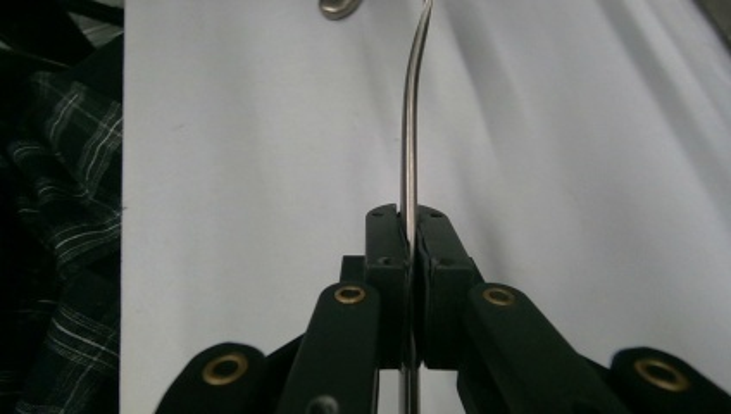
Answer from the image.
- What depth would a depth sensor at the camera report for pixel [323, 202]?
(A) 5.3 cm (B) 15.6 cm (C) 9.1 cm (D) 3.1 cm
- (B) 15.6 cm
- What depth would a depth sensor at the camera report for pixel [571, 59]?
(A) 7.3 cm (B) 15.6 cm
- (B) 15.6 cm
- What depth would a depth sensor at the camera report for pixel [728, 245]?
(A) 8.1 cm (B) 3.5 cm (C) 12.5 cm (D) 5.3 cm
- (C) 12.5 cm
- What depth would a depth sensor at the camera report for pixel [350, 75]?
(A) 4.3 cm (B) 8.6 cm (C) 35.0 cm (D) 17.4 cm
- (D) 17.4 cm
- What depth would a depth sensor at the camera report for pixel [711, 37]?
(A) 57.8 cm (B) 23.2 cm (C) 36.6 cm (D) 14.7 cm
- (D) 14.7 cm
